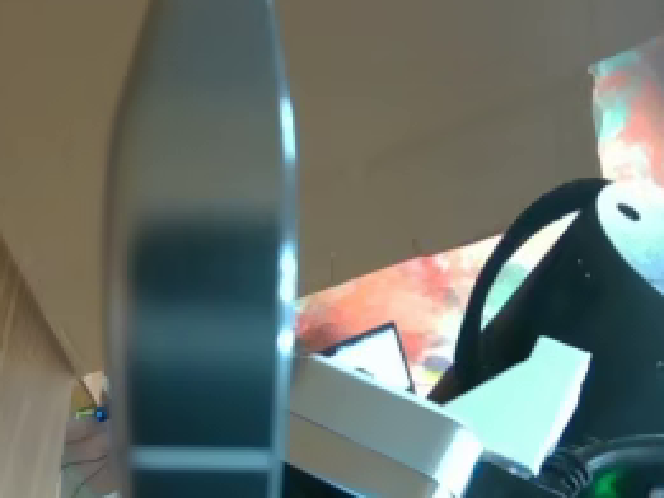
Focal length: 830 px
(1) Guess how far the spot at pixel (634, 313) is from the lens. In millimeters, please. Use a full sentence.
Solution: The spot at pixel (634, 313) is at a depth of 210 mm.
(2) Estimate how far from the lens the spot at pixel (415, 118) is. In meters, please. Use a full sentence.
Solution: From the lens, the spot at pixel (415, 118) is about 0.897 m away.
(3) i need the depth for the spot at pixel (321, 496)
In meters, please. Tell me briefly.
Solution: The spot at pixel (321, 496) sits 0.152 m from the camera.
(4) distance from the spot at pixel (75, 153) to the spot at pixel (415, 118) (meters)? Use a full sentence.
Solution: Taking depth into account, the spot at pixel (75, 153) and the spot at pixel (415, 118) are 0.358 m apart.
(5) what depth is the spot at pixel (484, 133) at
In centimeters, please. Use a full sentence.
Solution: Along the camera's viewing axis, the spot at pixel (484, 133) is 92.4 cm out.
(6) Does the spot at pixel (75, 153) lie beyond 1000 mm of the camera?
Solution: No
